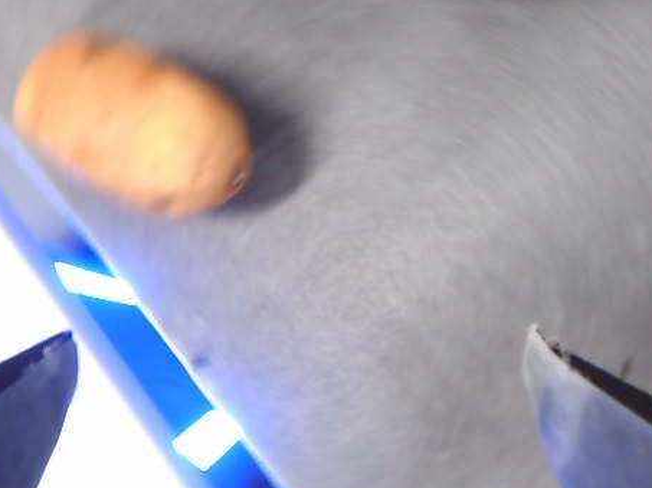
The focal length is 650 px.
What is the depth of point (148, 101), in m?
0.23
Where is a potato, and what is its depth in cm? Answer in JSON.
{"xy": [131, 125], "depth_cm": 22.7}
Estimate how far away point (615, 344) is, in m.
0.24
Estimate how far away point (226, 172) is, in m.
0.23
